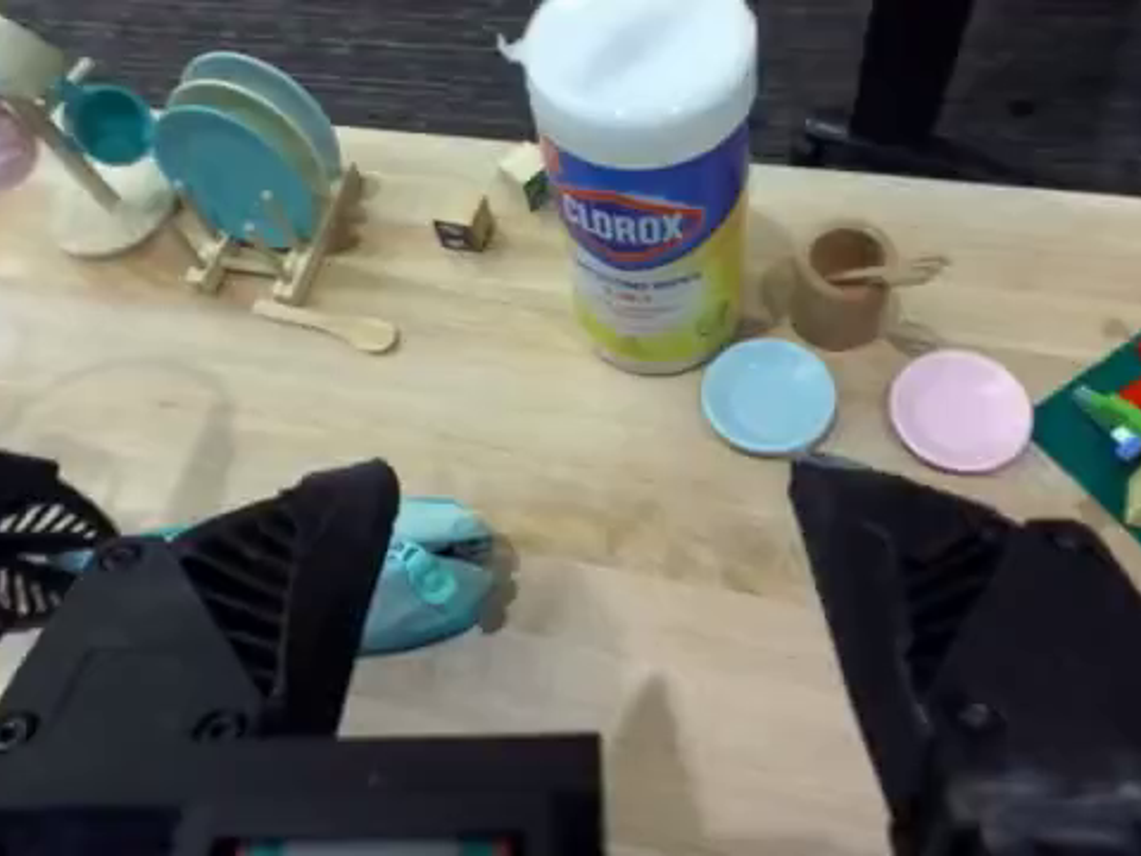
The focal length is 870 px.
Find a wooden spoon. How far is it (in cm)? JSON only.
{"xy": [369, 334], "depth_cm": 59.2}
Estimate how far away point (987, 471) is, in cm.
49.8
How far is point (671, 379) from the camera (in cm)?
55.3
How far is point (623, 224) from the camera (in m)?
0.42
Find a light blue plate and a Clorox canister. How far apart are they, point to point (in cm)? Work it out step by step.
Light blue plate: pixel (771, 388), depth: about 52.9 cm
Clorox canister: pixel (638, 63), depth: about 38.4 cm
Offset in the image plane: about 16.6 cm
Depth offset = 52.9 - 38.4 = 14.5 cm
Distance = sqrt(offset in the image plane^2 + depth offset^2) = sqrt(16.6^2 + 14.5^2) = 22.0 cm
